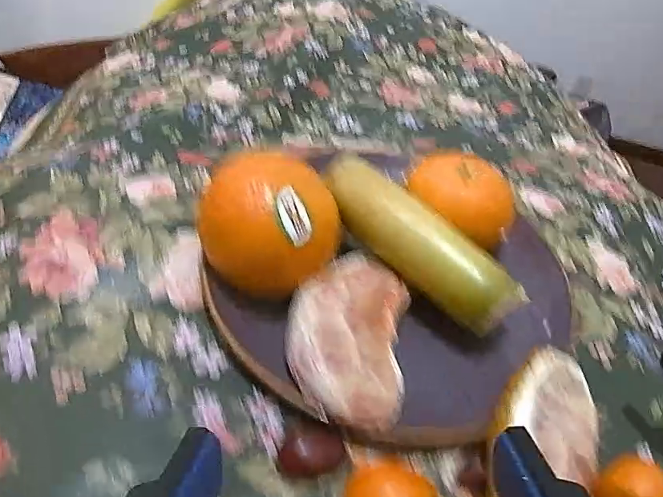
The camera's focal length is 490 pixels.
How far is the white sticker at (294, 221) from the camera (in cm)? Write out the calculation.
True size ~ 2.5 cm
Opposite edges: (282, 188), (303, 245)
Size in pixels = sqrt((303 - 282)**2 + (245 - 188)**2) = 61 px
Distance from the camera = focal length * true size / size in pixels = 490 * 2.5 / 61 = 20.1 cm
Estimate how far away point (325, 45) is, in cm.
47.3
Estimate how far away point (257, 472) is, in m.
0.18
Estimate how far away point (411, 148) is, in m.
0.39
